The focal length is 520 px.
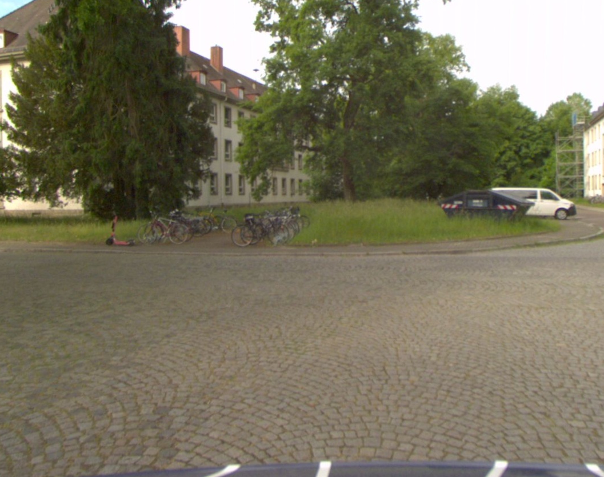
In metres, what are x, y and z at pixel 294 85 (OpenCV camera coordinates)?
(-0.57, -11.71, 39.12)

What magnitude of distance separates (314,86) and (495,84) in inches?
1320

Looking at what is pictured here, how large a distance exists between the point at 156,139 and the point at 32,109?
5.31m

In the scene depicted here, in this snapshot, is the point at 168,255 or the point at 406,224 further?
the point at 406,224

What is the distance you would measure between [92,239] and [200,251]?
5.69 metres

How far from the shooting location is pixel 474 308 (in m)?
7.31

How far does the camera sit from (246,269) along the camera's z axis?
12.1 metres

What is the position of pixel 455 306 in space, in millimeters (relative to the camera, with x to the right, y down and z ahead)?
(2233, 964, 7496)

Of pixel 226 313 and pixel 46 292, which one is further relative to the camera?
pixel 46 292

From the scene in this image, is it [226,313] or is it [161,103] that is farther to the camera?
[161,103]

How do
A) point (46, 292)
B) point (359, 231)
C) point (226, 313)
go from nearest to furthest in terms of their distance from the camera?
point (226, 313) < point (46, 292) < point (359, 231)

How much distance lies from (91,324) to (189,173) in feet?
69.1

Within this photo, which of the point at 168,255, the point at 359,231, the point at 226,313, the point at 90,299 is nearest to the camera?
the point at 226,313

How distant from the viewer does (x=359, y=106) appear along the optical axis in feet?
126

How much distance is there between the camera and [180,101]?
23.7 metres

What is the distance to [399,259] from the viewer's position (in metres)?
13.2

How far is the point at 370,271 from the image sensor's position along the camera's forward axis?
35.9 feet

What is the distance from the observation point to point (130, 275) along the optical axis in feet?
38.1

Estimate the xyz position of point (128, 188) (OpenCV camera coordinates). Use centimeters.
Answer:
(-900, -266, 2758)

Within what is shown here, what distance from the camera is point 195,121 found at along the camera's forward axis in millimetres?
29274

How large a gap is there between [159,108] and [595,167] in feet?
237

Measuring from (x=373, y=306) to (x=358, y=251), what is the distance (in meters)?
8.09

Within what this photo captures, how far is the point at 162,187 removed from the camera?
29.3 meters
